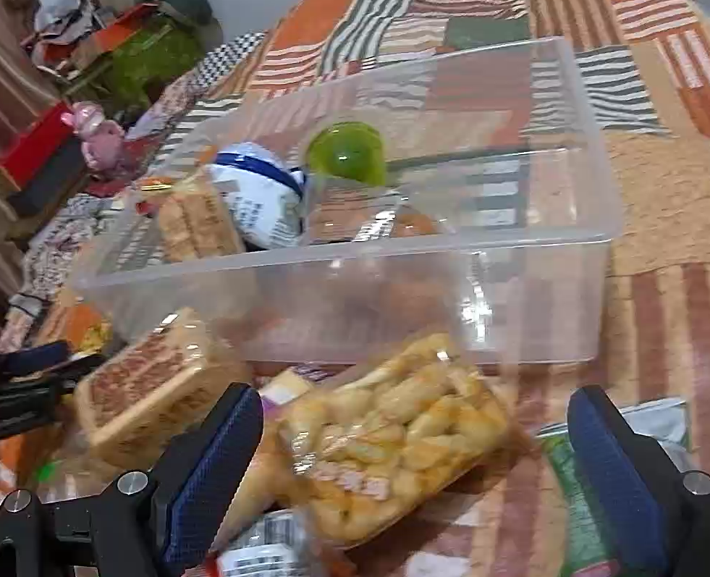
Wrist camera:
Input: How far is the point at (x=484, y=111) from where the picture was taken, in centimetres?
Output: 24.3 centimetres
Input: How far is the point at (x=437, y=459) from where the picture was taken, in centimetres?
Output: 12.0 centimetres
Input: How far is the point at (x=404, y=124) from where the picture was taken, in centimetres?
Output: 26.1 centimetres
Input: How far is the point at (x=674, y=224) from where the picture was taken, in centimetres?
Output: 16.8 centimetres
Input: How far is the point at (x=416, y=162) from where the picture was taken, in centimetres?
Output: 28.4 centimetres
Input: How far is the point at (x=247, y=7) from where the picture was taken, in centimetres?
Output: 147.2 centimetres
